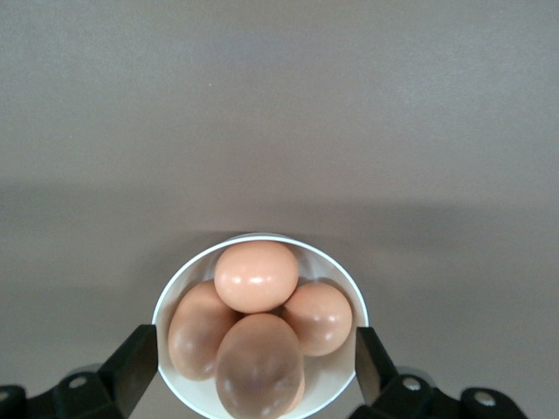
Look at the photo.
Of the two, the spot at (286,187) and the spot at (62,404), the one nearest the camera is the spot at (62,404).
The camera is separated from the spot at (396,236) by 222 millimeters.
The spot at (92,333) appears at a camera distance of 223 millimeters.
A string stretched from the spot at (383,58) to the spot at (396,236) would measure 111 millimeters.
